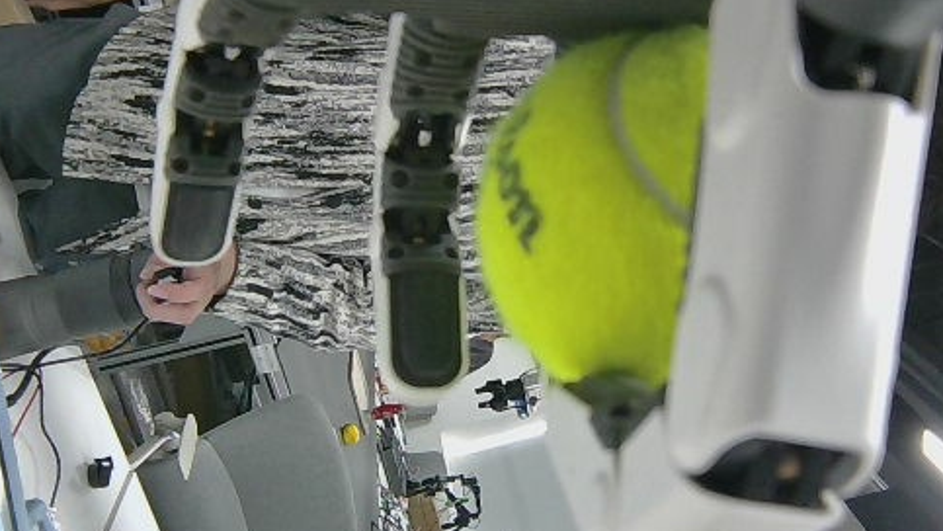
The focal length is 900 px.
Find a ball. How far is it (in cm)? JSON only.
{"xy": [598, 207], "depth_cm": 10.1}
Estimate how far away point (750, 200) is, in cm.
7.3
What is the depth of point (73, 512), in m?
1.152
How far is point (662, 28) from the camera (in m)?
0.102
